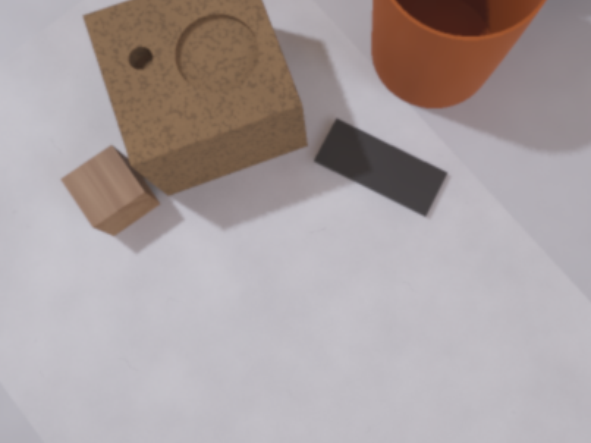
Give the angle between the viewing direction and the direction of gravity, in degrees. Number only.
10
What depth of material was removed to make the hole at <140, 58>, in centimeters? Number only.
0.9
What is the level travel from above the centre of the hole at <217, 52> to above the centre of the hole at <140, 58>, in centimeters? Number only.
3.2
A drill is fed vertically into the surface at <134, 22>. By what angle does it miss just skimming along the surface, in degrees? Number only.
90
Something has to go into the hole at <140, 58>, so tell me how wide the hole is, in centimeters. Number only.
1.0
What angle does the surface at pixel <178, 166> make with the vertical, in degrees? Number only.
0
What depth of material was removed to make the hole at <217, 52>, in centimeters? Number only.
0.3
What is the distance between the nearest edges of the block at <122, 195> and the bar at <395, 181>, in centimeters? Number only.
7.9
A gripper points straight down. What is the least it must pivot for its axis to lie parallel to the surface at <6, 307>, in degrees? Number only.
90
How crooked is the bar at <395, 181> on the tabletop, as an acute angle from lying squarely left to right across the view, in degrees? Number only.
28
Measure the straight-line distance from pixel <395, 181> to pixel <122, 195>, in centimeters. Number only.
12.9
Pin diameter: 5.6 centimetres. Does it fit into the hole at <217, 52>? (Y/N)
N.
